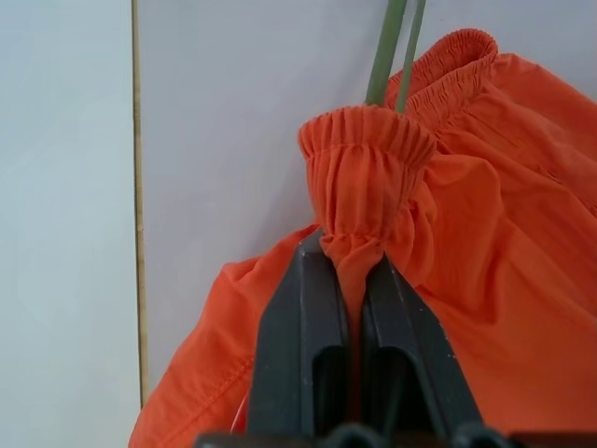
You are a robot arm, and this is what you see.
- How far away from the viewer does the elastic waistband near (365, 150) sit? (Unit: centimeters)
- It's 7.0 cm away.
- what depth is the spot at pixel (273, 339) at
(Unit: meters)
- About 0.061 m from the camera.
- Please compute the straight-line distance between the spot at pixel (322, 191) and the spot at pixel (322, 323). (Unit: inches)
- They're about 1.0 in apart.
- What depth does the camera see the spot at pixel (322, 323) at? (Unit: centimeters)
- The spot at pixel (322, 323) sits about 6.2 cm away.
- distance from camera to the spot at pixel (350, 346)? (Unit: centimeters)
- 6.7 cm, roughly.
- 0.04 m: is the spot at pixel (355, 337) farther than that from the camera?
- yep
